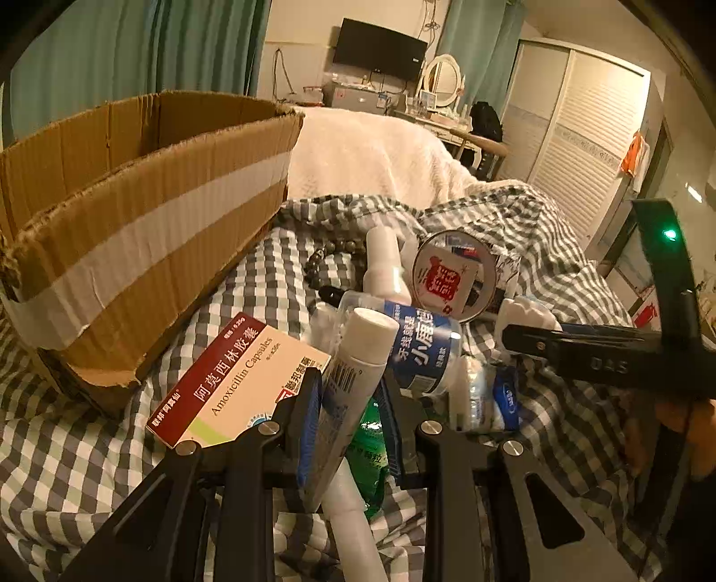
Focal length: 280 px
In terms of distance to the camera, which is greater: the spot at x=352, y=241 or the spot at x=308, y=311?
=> The spot at x=352, y=241
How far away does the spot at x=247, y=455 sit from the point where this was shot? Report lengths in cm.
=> About 6.3 centimetres
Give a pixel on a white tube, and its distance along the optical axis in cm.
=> x=354, y=381, 10.0 centimetres
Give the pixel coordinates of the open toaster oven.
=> This photo doesn't show any open toaster oven.
